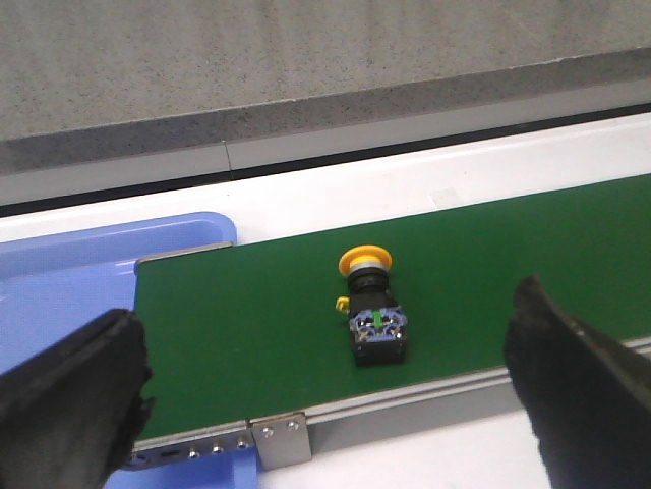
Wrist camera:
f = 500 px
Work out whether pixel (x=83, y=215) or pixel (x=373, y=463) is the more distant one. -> Pixel (x=83, y=215) is further away.
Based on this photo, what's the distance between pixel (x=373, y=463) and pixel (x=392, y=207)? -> They're about 26.0 centimeters apart.
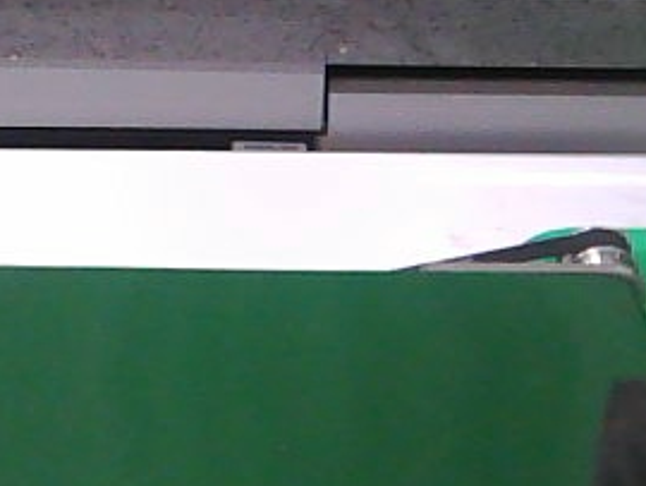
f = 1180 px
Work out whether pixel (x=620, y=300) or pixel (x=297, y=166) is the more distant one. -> Pixel (x=297, y=166) is further away.
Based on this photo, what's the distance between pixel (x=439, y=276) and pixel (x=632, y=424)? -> They're about 32.1 centimeters apart.
